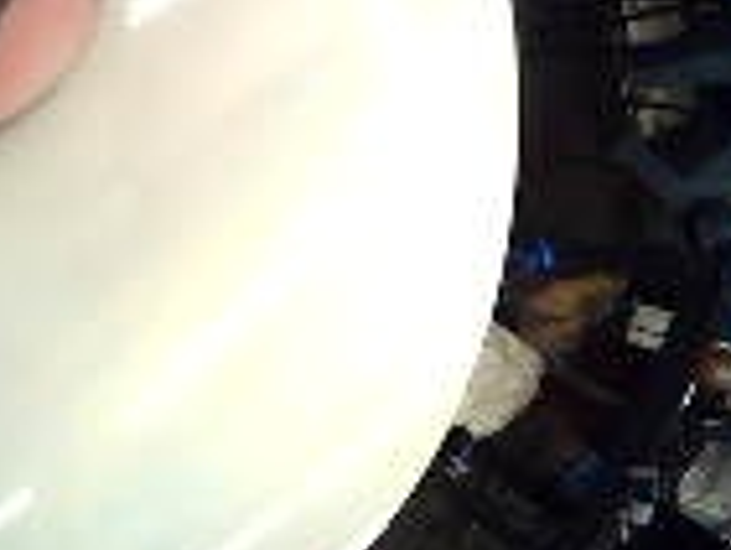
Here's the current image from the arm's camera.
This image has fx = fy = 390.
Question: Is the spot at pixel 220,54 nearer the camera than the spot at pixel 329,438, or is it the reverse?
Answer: The nearer one is the spot at pixel 220,54.

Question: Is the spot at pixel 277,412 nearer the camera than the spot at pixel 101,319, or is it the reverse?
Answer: The nearer one is the spot at pixel 101,319.

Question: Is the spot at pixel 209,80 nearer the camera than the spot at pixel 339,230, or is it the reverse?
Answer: The nearer one is the spot at pixel 209,80.

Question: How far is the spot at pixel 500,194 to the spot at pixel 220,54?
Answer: Just about 0.189 metres.

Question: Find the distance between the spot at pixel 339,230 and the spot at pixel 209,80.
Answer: That's roughly 0.090 metres.

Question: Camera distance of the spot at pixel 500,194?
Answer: It's 0.243 metres away.

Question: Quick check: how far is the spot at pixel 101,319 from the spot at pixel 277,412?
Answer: They're about 0.100 metres apart.

